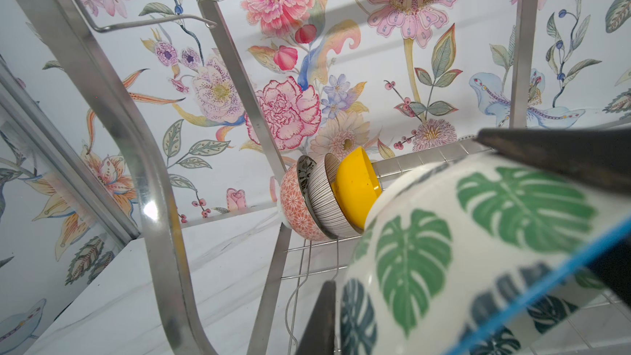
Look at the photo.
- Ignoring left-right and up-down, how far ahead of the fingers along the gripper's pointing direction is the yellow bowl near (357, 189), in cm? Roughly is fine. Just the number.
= 18
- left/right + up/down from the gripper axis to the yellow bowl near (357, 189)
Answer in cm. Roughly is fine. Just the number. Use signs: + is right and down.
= [1, 7]
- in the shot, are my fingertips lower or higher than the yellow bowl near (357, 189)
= lower
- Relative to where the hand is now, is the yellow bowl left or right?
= right
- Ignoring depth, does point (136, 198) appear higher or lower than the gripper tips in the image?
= higher
